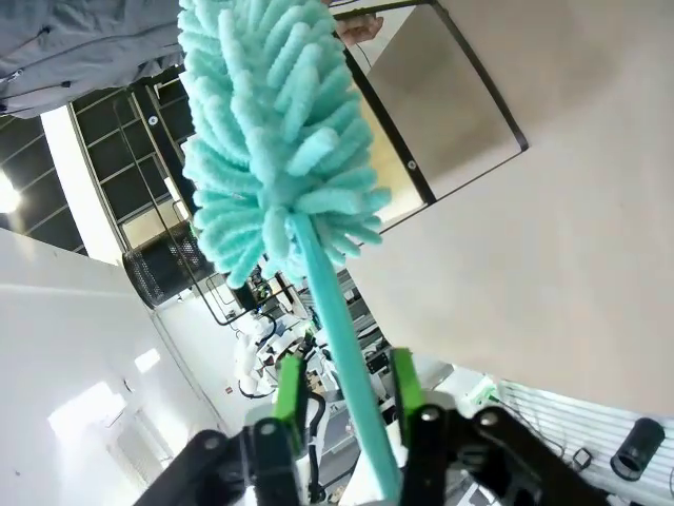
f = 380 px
Please tell me whether the surface at (578, 37) or the handle seen at (347, 369) is farther from the camera.
The surface at (578, 37)
The surface at (377, 303) — depth in centimetres?
107.8 centimeters
camera to the surface at (39, 443) distance pls
Use centimetres.
143.3 centimeters
How far from the camera would you say the surface at (396, 82) is in centimetres?
50.8 centimeters
